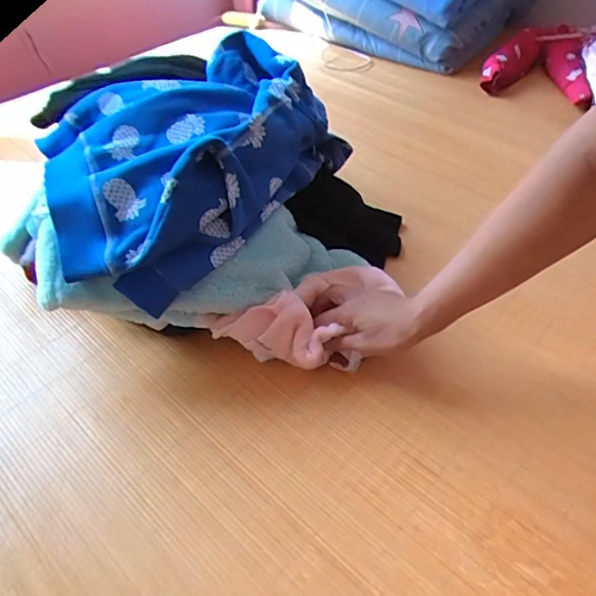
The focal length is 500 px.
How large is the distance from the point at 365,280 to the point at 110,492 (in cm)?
38.7

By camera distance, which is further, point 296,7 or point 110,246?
point 296,7

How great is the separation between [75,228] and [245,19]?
101.3cm

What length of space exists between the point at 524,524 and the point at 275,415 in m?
0.28

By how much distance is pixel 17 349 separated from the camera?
2.100 ft

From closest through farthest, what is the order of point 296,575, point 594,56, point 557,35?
1. point 296,575
2. point 594,56
3. point 557,35

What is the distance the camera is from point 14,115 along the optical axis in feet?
3.23

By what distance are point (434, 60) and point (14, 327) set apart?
1034 millimetres

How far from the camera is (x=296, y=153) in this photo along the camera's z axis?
0.65 meters

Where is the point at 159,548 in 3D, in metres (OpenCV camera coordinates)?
(-0.132, 0.239, 0.479)

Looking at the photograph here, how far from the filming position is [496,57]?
1086 mm

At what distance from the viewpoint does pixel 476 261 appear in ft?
1.55

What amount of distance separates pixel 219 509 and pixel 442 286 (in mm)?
318

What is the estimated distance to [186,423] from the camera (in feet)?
1.89

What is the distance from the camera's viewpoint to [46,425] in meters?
0.57

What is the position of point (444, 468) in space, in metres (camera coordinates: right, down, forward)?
(0.156, 0.180, 0.531)

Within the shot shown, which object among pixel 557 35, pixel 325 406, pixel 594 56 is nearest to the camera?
pixel 325 406

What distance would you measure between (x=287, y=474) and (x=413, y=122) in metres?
0.79

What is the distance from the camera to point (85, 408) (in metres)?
0.59

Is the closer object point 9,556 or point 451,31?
point 9,556

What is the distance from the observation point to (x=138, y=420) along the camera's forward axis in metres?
0.58

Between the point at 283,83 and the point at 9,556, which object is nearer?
the point at 9,556

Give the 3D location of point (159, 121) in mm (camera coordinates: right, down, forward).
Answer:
(-162, -208, 589)
